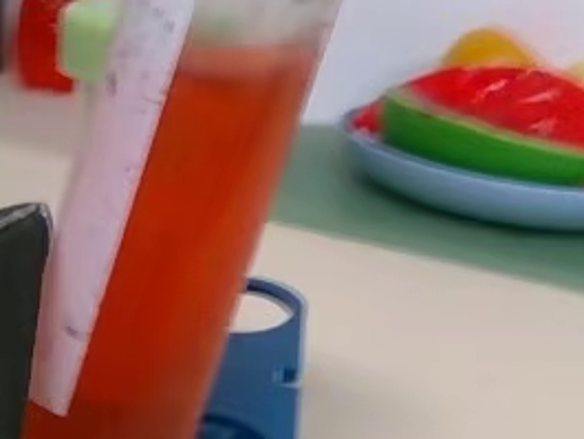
From the lens, the spot at (139,204) is about 4.6 in away.
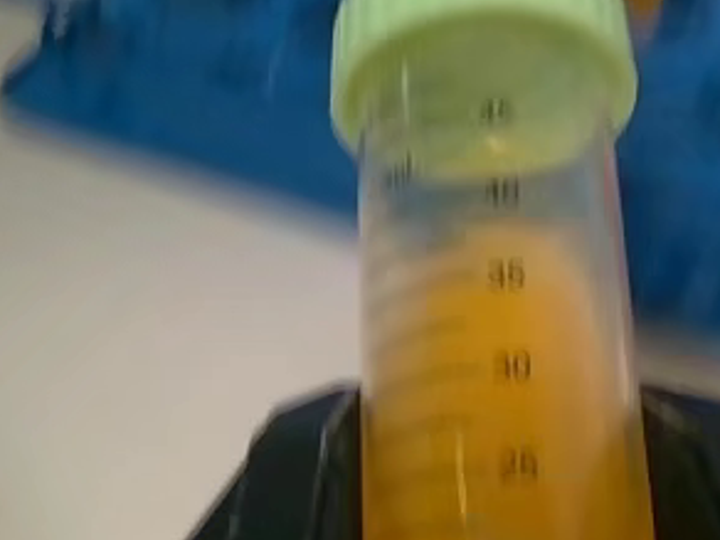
From the lens, the spot at (516,341) is about 3.8 in away.
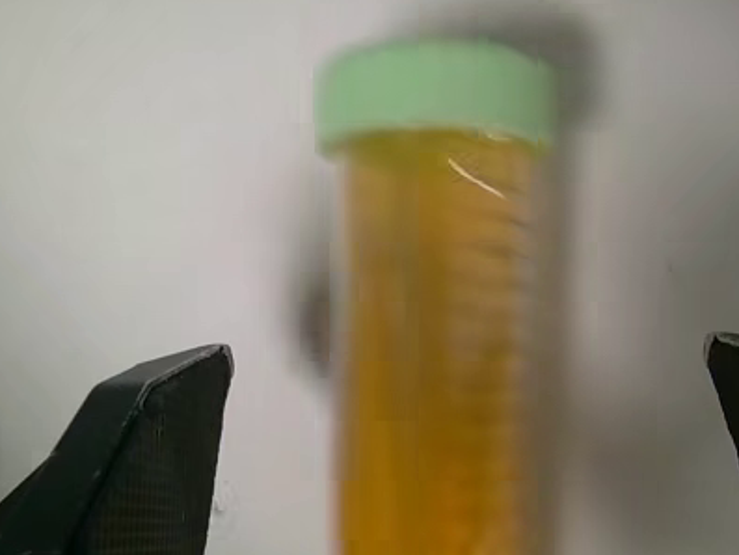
From the lens, the spot at (190,470) is about 3.5 in away.
